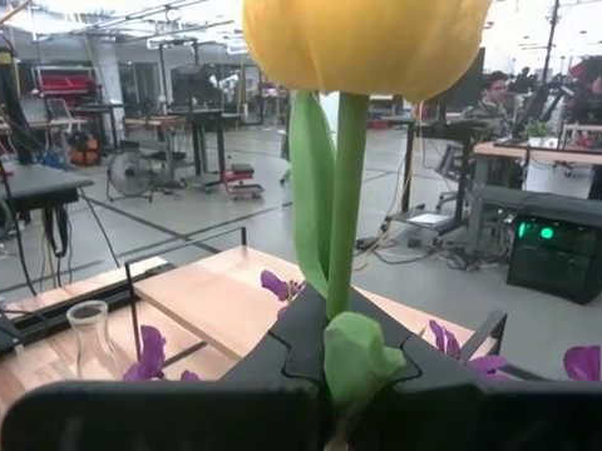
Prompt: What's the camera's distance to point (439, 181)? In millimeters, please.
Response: 4002 mm.

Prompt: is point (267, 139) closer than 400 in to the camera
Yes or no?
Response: Yes.

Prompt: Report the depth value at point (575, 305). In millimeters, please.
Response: 2435 mm.

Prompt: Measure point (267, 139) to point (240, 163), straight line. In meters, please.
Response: 0.480 m.

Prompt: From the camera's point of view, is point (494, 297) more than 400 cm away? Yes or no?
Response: No.

